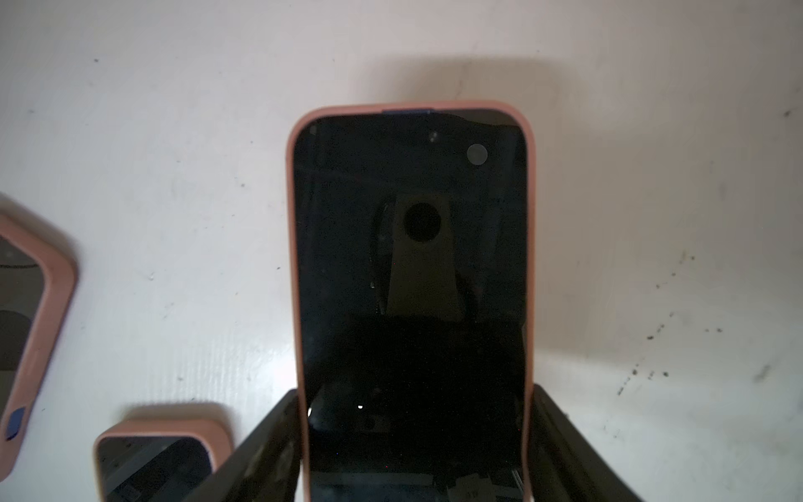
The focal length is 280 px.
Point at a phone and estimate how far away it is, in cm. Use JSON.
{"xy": [411, 182], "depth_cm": 8.4}
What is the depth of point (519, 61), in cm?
12.2
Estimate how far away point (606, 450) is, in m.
0.129
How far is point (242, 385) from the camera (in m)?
0.147
